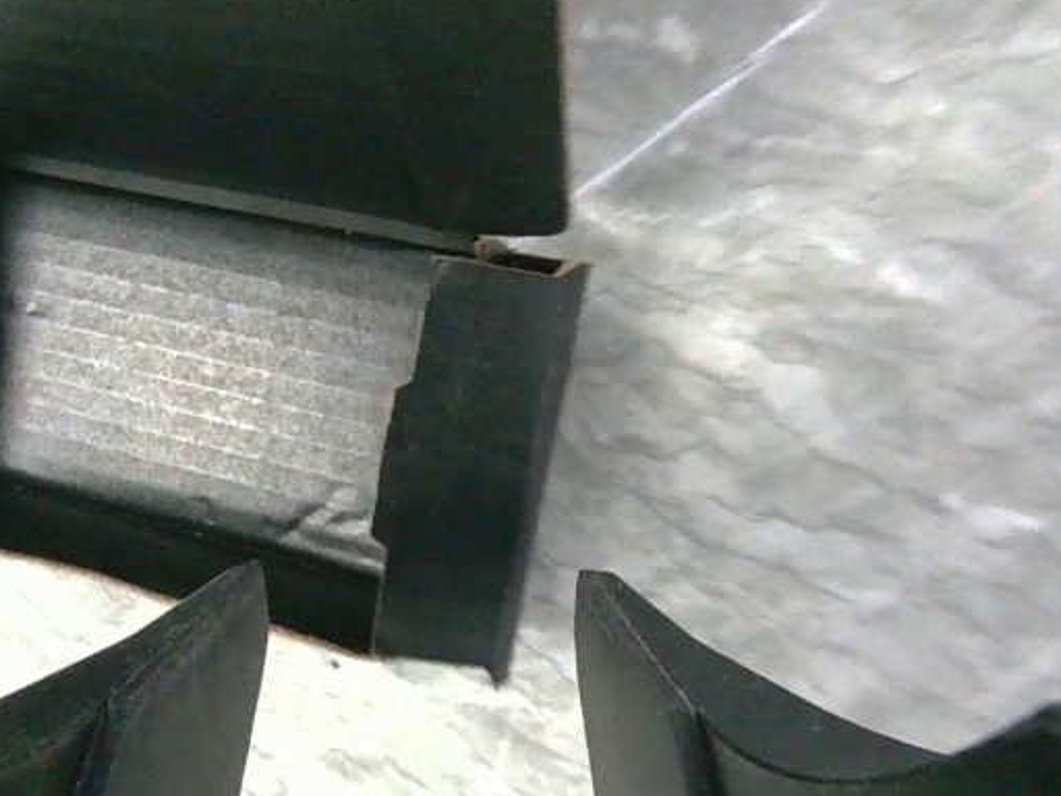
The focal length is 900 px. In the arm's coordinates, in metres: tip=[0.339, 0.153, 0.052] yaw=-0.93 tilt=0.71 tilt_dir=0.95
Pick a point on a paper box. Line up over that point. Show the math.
Paper box: pixel (185, 401)
Spot straight below the gripper: (446, 567)
Error right in the picture ≈ -0.068 m
Error up in the picture ≈ 0.026 m
Picture right, in the arm's axes = (cos(yaw), sin(yaw)) = (cos(-0.93), sin(-0.93)) = (0.598, -0.802)
Picture up, in the arm's axes = (-sin(yaw), cos(yaw)) = (0.802, 0.598)
Move = error right · picture right + error up · picture up = -0.068 · (0.598, -0.802) + 0.026 · (0.802, 0.598) = (-0.020, 0.070) m
New position = tip + move = (0.339, 0.153) + (-0.020, 0.070) = (0.319, 0.223) m
Length of the move = √((-0.020)² + 0.070²) = 0.073 m
Lined up before moving (within 0.02 m)? 0.073 ≥ 0.02, so no
